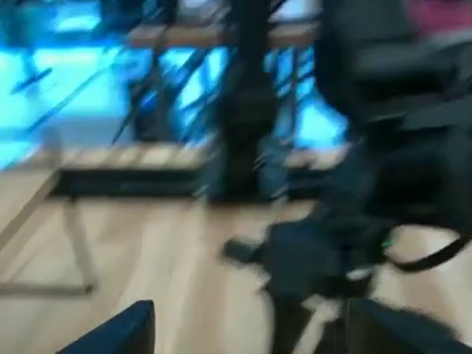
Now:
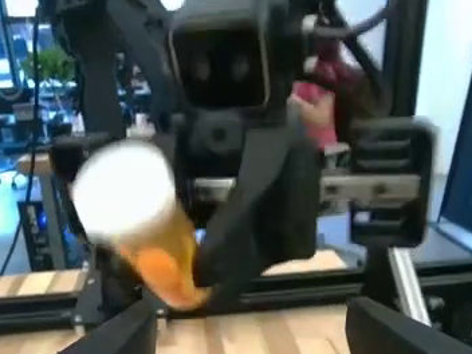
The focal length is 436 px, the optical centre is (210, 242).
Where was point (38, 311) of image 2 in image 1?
[162, 182]
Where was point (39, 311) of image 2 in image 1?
[163, 182]
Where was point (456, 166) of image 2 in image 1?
out of view
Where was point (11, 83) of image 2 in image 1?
out of view
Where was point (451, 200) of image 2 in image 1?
out of view
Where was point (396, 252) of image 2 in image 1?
out of view
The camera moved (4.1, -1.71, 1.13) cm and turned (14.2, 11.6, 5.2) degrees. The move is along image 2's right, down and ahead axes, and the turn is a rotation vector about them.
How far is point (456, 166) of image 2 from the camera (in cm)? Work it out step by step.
Same point in image 1: out of view, so can't triangulate
Estimated depth ≈ 304.1 cm
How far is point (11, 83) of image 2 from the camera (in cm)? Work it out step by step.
Same point in image 1: out of view, so can't triangulate
Estimated depth ≈ 399.0 cm
